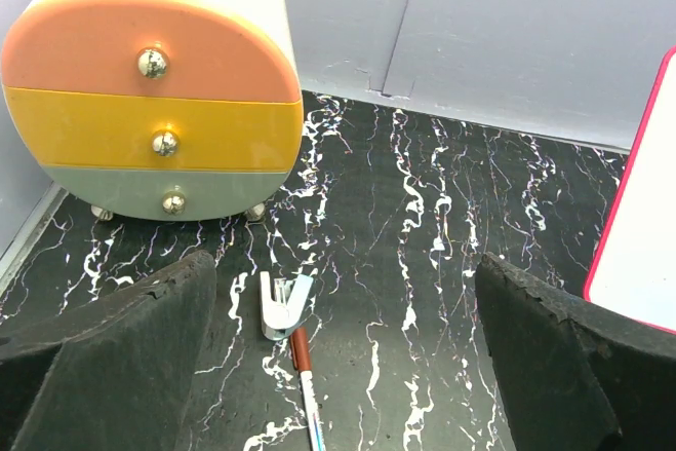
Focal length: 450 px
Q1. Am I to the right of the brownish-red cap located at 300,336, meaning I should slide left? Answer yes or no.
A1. Yes

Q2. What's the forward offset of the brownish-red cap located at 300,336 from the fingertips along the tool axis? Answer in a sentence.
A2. The remaining forward travel before the fingers are even with the brownish-red cap located at 300,336 is 9.4 centimetres.

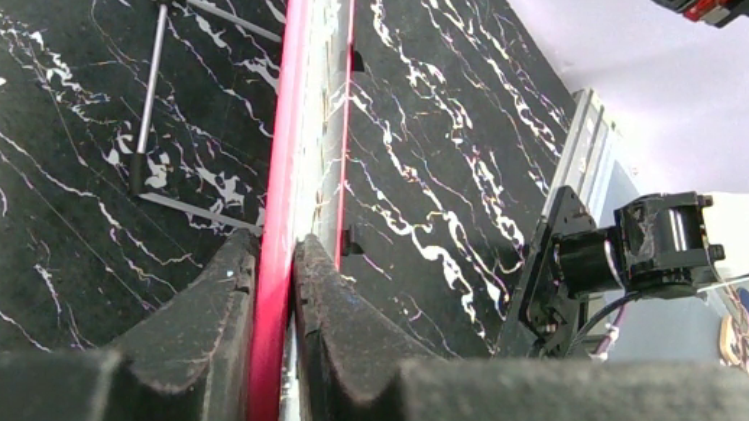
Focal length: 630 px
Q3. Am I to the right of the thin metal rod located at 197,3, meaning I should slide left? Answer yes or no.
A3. Yes

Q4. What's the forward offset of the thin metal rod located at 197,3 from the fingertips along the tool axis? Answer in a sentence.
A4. The remaining forward travel before the fingers are even with the thin metal rod located at 197,3 is 28.4 centimetres.

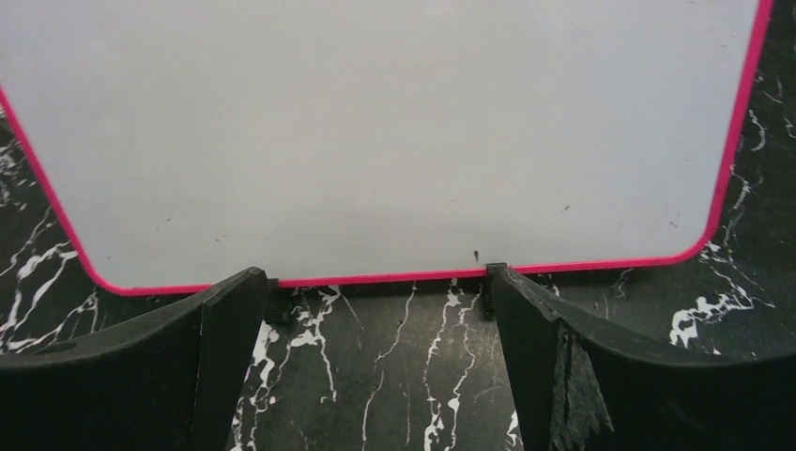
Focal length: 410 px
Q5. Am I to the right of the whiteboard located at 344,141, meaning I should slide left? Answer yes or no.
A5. Yes

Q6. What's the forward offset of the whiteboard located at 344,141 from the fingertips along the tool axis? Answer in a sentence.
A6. The remaining forward travel before the fingers are even with the whiteboard located at 344,141 is 10.7 centimetres.

